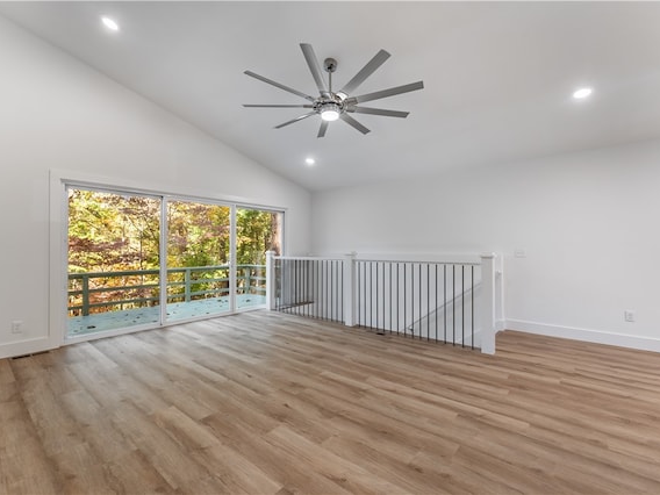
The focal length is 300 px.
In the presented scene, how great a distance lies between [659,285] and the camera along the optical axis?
3.94m

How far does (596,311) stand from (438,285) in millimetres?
2158

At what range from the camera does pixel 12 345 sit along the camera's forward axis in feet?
11.3

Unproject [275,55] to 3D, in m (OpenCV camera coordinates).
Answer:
(-0.60, -2.12, 3.33)

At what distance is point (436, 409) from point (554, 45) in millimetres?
3351

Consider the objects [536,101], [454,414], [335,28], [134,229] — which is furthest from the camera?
[134,229]

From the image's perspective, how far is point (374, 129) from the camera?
14.7ft

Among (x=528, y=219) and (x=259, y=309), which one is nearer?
(x=528, y=219)

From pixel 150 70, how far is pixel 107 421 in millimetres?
4064

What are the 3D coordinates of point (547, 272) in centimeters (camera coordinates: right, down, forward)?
(322, 37, 460)

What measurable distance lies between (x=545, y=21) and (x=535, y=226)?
2.91 metres

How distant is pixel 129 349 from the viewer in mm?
3712

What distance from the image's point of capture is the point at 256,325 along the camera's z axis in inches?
191

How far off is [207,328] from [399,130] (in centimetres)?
415

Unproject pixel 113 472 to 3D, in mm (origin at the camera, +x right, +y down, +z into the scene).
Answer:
(-1218, 1259, 1668)

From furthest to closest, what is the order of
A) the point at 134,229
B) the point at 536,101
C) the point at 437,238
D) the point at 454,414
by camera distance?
1. the point at 437,238
2. the point at 134,229
3. the point at 536,101
4. the point at 454,414

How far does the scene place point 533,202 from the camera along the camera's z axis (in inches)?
185

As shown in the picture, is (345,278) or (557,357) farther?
(345,278)

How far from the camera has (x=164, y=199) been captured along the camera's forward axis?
478cm

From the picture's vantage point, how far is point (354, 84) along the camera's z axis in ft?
8.20

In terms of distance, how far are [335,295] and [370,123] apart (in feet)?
12.6

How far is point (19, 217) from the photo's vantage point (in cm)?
348
